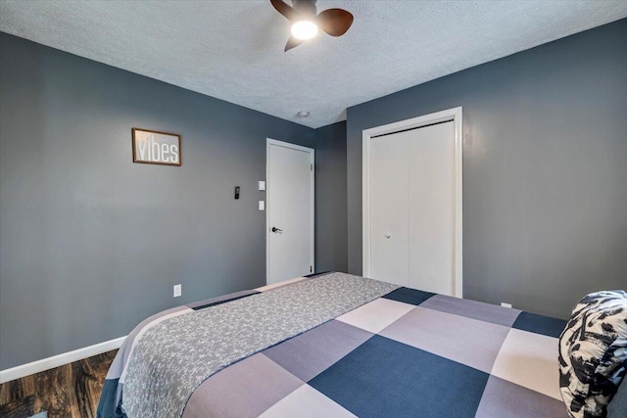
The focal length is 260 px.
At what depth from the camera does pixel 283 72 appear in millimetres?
2367

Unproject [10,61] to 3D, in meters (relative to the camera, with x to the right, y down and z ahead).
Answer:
(-2.13, -1.04, 1.85)

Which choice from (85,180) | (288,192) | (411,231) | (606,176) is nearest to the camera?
(606,176)

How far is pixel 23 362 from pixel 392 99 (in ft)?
12.6

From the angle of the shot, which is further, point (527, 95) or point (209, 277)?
point (209, 277)

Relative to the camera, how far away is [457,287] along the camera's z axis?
7.89 feet

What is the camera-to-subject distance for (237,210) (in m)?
3.13

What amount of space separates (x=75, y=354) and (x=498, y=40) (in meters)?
4.02

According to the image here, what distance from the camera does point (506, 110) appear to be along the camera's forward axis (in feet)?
7.05

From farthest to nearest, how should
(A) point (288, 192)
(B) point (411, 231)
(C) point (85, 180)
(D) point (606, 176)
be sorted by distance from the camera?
(A) point (288, 192)
(B) point (411, 231)
(C) point (85, 180)
(D) point (606, 176)

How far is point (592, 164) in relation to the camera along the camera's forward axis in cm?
183

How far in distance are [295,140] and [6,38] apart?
2.73 m

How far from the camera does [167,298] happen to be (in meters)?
2.56

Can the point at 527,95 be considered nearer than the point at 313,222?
Yes

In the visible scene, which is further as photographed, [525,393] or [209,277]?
[209,277]

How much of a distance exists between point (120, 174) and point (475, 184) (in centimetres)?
311

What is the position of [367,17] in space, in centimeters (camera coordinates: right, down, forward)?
(35, -122, 167)

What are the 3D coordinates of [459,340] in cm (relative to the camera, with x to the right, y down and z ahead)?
(62, 55, 110)

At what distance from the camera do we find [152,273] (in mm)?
2477

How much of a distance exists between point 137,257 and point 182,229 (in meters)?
0.46

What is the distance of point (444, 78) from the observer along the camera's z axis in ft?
8.05

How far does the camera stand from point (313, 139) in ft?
13.4

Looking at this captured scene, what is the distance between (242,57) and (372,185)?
1829 millimetres
